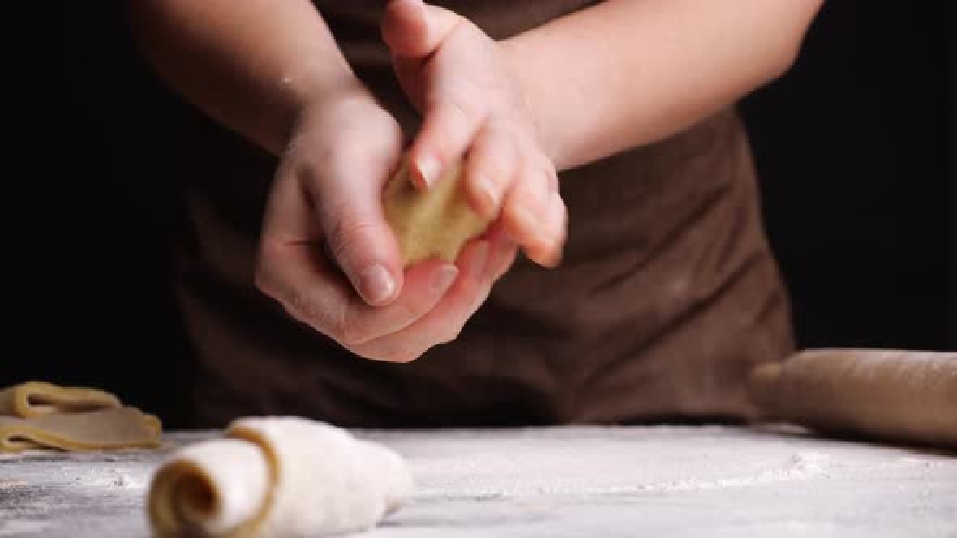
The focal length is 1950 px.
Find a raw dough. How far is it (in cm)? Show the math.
Location: (430, 217)
Edges: (383, 195), (477, 235)
Size in pixels = √((477 - 383)² + (235 - 195)²) = 102 px
Real size ≈ 5.0 cm
Depth = focal length × real size / size in pixels = 1950 × 5.0 / 102 = 95.6 cm
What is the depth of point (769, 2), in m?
1.203
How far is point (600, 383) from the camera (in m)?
1.353
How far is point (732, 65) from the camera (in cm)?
120.0
